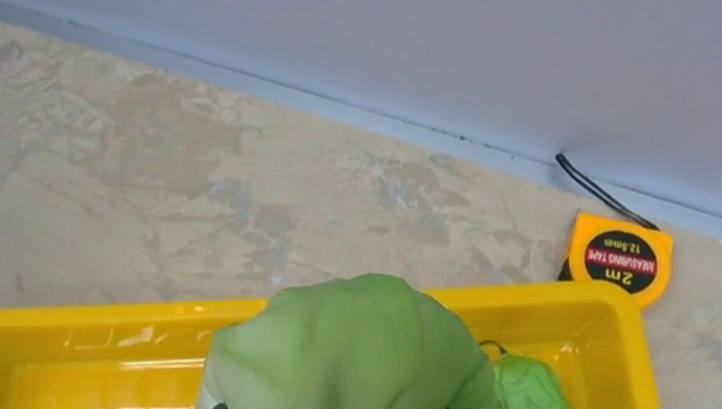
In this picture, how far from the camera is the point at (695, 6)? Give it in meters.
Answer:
0.289 m
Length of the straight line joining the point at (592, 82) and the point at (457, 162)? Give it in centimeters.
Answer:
9.9 cm
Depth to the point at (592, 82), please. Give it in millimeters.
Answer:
353 mm
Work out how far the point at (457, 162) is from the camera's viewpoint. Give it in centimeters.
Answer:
41.6 cm
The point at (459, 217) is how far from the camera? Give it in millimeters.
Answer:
396 mm
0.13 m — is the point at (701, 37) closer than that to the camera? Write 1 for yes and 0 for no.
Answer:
0
